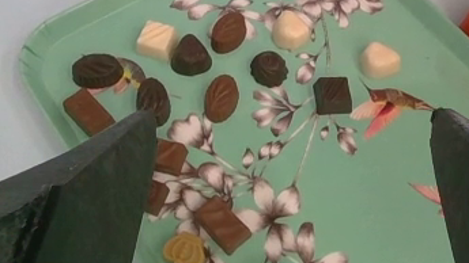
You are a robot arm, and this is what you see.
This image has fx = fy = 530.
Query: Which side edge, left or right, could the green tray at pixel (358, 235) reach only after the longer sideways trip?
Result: Left.
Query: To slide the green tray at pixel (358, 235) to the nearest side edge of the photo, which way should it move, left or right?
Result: Right.
